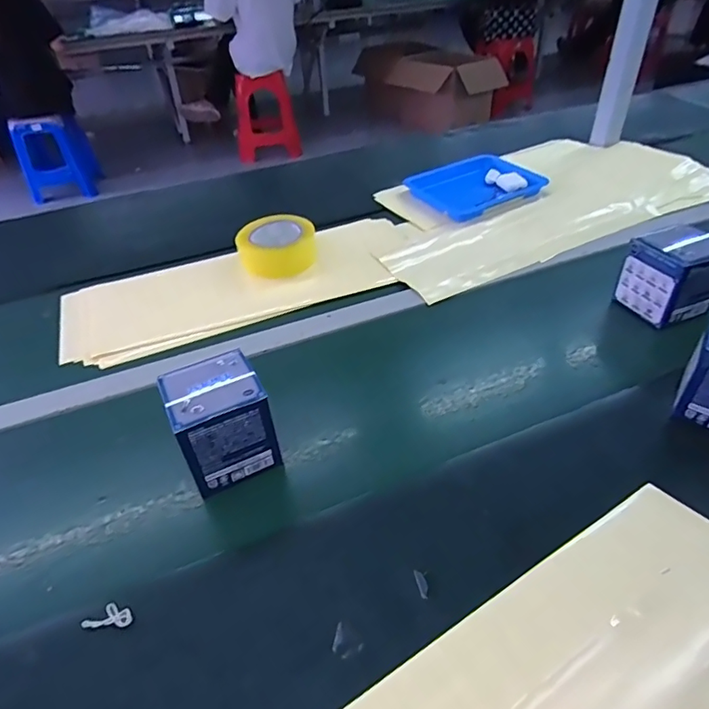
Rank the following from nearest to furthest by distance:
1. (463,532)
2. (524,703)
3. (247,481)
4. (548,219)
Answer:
(524,703) < (463,532) < (247,481) < (548,219)

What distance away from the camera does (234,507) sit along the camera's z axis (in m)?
0.463

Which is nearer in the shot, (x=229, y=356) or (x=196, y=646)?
(x=196, y=646)

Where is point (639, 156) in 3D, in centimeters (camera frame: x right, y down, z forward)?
(55.5, -38.5, 97.1)

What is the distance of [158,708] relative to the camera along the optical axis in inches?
13.45

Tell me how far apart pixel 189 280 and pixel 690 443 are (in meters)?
0.636

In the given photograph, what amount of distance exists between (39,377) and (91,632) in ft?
1.190

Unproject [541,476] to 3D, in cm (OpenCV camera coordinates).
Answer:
(17.3, 11.2, 46.2)

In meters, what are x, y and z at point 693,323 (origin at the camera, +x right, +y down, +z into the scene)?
(0.420, -0.038, 0.618)

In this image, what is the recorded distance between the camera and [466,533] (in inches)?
16.59

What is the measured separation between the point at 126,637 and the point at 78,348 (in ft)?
1.308

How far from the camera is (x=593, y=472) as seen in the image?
1.540 feet

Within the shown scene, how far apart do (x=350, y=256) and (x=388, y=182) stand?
57.7 centimetres

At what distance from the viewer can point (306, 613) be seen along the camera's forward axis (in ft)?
1.253

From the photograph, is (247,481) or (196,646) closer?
(196,646)

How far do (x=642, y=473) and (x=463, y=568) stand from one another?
0.638 feet

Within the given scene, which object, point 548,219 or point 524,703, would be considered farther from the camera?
point 548,219

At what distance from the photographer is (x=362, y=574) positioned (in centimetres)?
40.2

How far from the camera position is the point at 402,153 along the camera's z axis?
126.1 centimetres

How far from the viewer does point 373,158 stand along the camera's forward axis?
1265 mm

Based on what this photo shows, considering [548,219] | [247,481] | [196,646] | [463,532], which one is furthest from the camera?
[548,219]

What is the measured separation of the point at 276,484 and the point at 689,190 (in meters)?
0.911

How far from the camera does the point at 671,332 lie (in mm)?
617
